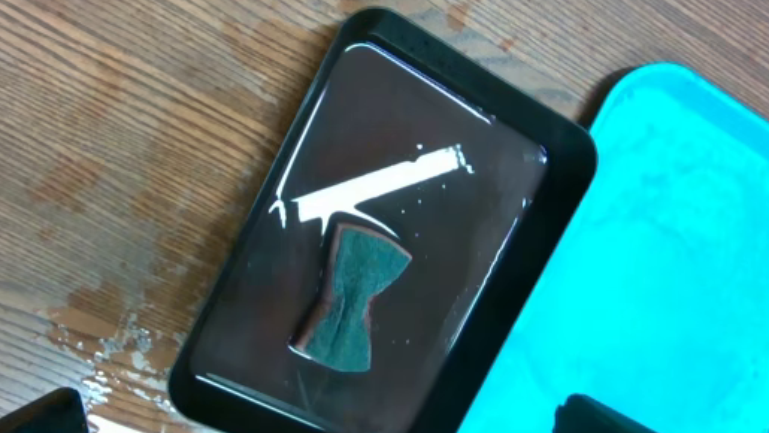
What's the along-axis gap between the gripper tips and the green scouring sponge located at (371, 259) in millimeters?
about 202 millimeters
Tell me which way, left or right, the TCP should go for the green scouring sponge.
right
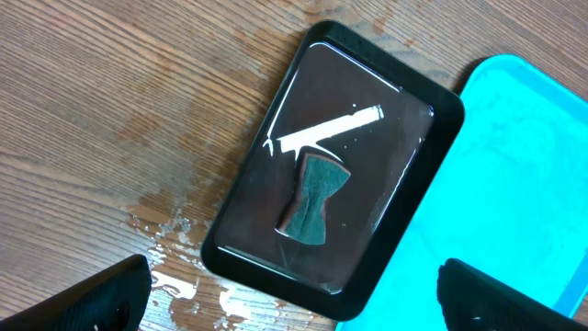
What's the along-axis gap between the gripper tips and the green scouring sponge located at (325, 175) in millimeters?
about 202 millimeters
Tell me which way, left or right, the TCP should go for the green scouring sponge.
right
